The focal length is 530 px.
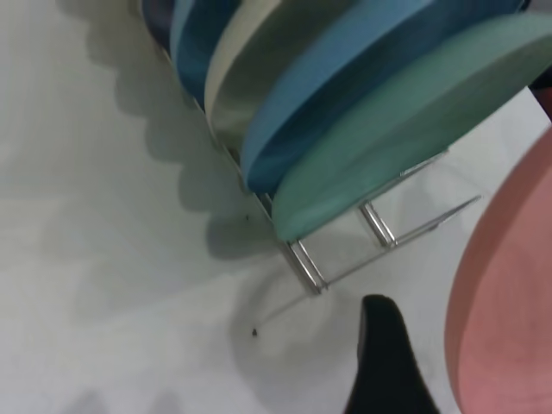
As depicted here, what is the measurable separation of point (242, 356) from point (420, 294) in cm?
16.7

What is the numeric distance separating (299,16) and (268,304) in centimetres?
18.0

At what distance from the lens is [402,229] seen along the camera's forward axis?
0.437 metres

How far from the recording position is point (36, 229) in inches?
11.45

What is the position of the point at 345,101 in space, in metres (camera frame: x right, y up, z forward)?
(0.034, 0.060, 0.282)

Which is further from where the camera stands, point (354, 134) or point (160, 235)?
point (160, 235)

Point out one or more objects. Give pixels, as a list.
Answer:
- thin wire plate rack [345,250]

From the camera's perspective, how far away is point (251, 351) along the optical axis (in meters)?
0.327

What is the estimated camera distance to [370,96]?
239 millimetres

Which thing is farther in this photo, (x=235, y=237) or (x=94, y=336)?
(x=235, y=237)

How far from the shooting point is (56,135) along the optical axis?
0.318 m

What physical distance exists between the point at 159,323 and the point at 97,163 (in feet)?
0.343

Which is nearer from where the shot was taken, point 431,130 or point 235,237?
point 431,130

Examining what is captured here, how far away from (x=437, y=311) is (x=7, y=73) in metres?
0.346

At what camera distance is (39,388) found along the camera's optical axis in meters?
0.262

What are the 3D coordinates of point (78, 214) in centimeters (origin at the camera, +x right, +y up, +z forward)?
(-11.7, -0.1, 30.5)

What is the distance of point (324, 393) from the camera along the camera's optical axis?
0.342 meters

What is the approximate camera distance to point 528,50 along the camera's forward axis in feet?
0.786
